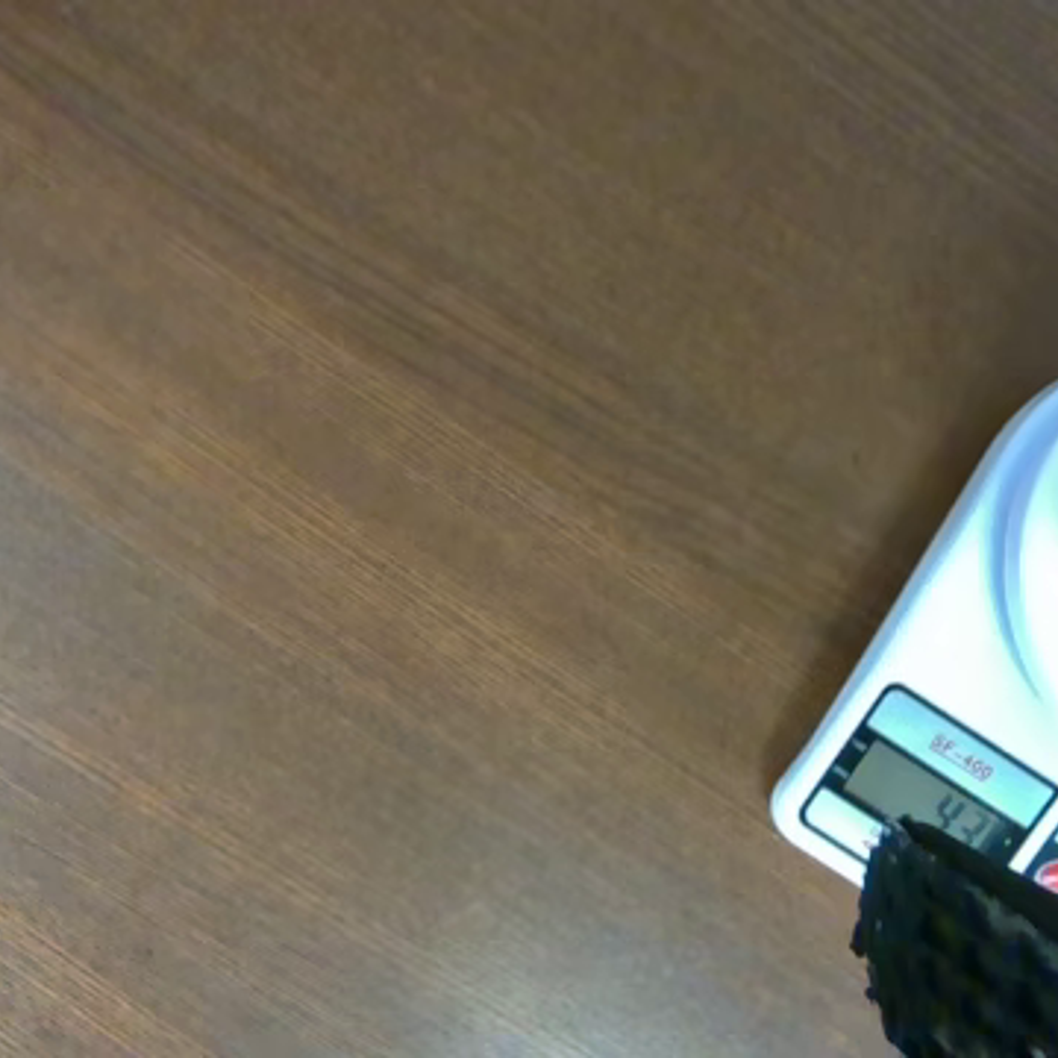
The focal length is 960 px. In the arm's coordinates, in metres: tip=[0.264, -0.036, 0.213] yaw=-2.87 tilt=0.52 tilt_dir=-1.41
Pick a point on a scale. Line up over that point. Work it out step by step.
Scale: pixel (1012, 574)
Where the gripper would land: (392, 673)
Offset right in the image ≈ 0.195 m
Offset up in the image ≈ 0.036 m
Image right, in the arm's axes = (cos(yaw), sin(yaw)) = (cos(-2.87), sin(-2.87)) = (-0.963, -0.268)
Image up, in the arm's axes = (-sin(yaw), cos(yaw)) = (0.268, -0.963)
Move = offset right × image right + offset up × image up = 0.195 × (-0.963, -0.268) + 0.036 × (0.268, -0.963) = (-0.178, -0.087) m
Goal = tip + move = (0.264, -0.036) + (-0.178, -0.087) = (0.086, -0.123) m
Distance to move = √((-0.178)² + (-0.087)²) = 0.198 m
Lined up before moving (within 0.02 m)? 0.198 ≥ 0.02, so no
